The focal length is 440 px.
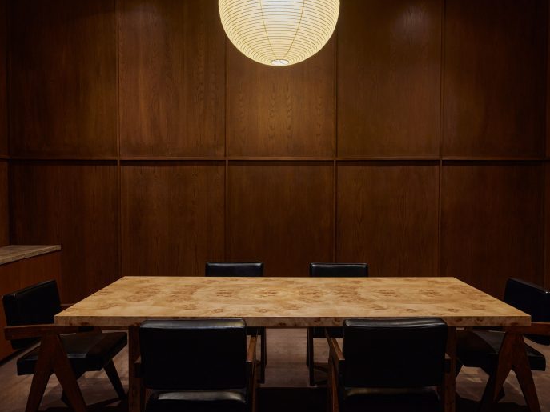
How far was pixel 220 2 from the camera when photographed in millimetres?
2238

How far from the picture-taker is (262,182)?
4.28 meters

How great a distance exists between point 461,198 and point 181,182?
2767 mm

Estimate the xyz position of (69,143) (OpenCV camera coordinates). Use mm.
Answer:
(-1993, -605, 4293)

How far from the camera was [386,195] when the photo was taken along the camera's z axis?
426 cm

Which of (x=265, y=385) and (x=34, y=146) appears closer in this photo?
(x=265, y=385)

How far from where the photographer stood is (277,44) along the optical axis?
86.8 inches

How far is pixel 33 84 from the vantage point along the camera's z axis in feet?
14.0

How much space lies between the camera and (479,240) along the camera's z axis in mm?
4251

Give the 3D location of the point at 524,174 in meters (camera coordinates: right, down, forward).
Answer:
(2.47, -0.31, 4.22)

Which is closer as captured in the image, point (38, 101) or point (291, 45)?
point (291, 45)

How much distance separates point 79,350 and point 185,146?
7.59 ft

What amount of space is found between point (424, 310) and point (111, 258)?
322 centimetres

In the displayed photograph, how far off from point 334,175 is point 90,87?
8.24 feet

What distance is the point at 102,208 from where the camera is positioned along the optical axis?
4.31m

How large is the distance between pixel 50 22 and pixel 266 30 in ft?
10.2

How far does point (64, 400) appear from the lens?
2.71m

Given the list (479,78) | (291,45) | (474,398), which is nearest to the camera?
(291,45)

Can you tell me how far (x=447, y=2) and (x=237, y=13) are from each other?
9.70 ft

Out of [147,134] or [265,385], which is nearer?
[265,385]

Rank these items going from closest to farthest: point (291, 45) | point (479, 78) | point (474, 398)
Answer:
point (291, 45) → point (474, 398) → point (479, 78)

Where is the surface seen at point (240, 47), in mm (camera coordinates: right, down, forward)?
(-184, -849, 2345)

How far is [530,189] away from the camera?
4.23m
